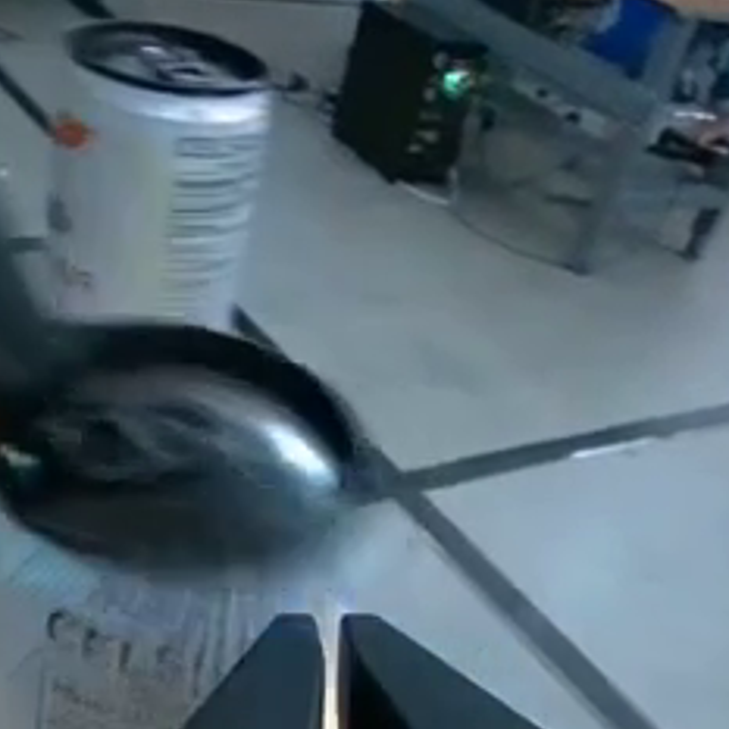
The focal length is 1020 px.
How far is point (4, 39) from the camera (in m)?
3.934
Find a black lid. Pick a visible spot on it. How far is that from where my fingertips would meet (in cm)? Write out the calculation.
Where the fingertips would meet: pixel (350, 668), depth ≈ 10.9 cm
Black lid: pixel (154, 57), depth ≈ 26.6 cm
Ahead = object depth - fingertip depth = 26.6 - 10.9 = 15.7 cm
Right of the fingertips ≈ -3.6 cm
Down from the fingertips ≈ -13.3 cm
Distance = sqrt(ahead^2 + right^2 + down^2) = sqrt(15.7^2 + (-3.6)^2 + (-13.3)^2) = 20.9 cm
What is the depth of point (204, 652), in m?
0.127
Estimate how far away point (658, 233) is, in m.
3.517
